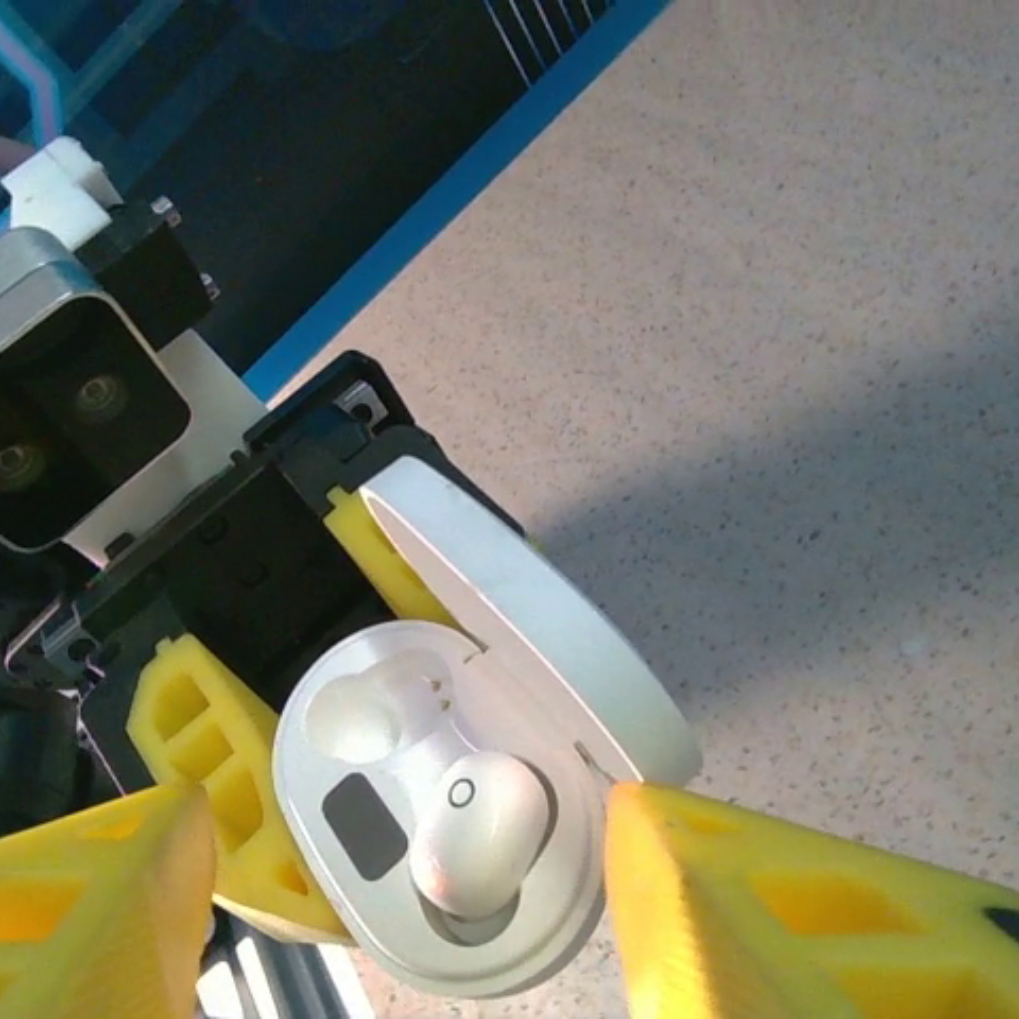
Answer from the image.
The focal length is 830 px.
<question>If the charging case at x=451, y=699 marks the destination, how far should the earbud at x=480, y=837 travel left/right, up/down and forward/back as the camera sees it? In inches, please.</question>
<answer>left by 0.1 inches, up by 0.5 inches, forward by 0.8 inches</answer>
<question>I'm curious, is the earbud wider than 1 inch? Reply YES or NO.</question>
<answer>NO</answer>
